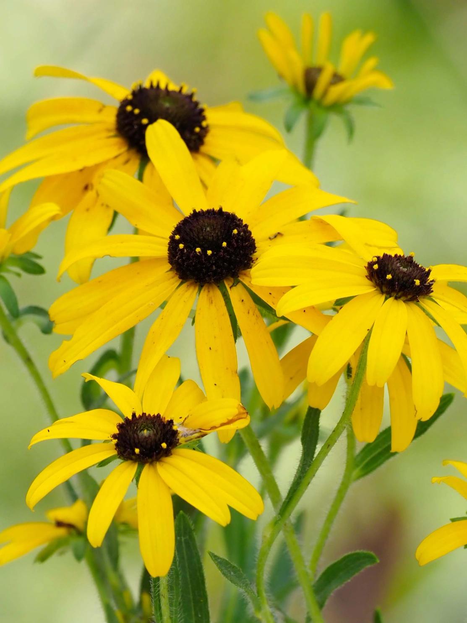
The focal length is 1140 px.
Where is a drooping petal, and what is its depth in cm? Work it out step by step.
Location: (155, 521)
Edges: (150, 463), (159, 575)
Size in pixels = √((159 − 150)² + (575 − 463)²) = 112 px
True size ≈ 1.8 cm
Depth = focal length × true size / size in pixels = 1140 × 1.8 / 112 = 18.3 cm
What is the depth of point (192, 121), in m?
0.269
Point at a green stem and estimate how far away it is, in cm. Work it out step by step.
Location: (315, 463)
Edges: (263, 567), (370, 331)
Size in pixels = √((370 − 263)² + (567 − 331)²) = 259 px
True size ≈ 4.5 cm
Depth = focal length × true size / size in pixels = 1140 × 4.5 / 259 = 19.8 cm
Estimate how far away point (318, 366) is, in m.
0.192
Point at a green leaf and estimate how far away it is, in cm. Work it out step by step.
Location: (305, 450)
Edges: (279, 512), (316, 409)
Size in pixels = √((316 − 279)² + (512 − 409)²) = 109 px
True size ≈ 2.0 cm
Depth = focal length × true size / size in pixels = 1140 × 2.0 / 109 = 20.9 cm
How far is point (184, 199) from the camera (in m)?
0.233
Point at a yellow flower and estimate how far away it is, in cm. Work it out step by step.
Location: (191, 264)
Edges: (56, 374), (286, 152)
Size in pixels = √((286 − 56)² + (374 − 152)²) = 320 px
True size ≈ 6.1 cm
Depth = focal length × true size / size in pixels = 1140 × 6.1 / 320 = 21.7 cm
